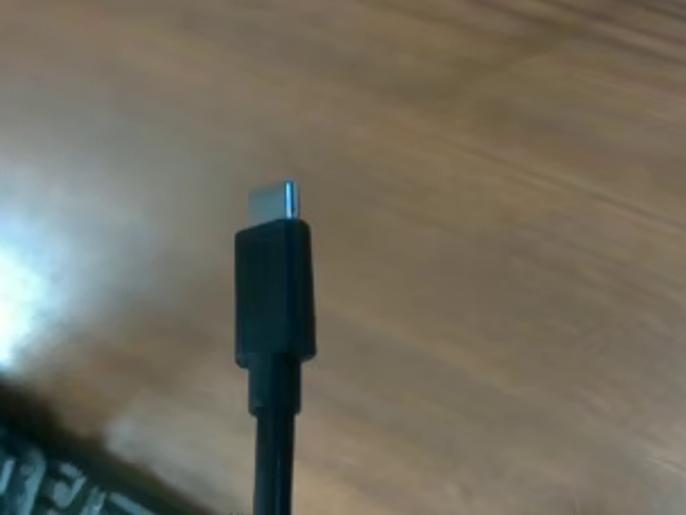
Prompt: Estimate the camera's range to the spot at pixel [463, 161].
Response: Approx. 0.387 m.

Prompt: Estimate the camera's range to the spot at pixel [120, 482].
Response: Approx. 0.443 m.

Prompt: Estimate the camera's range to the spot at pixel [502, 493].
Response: Approx. 0.379 m.

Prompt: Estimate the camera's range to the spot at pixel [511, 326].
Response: Approx. 0.379 m.

